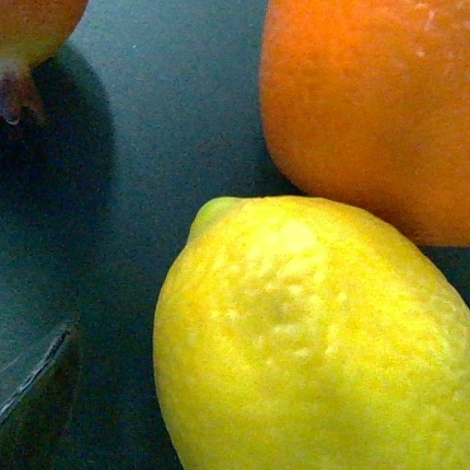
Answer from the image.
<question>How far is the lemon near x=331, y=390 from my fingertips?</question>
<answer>The fingertips are 0.030 m from the lemon near x=331, y=390.</answer>
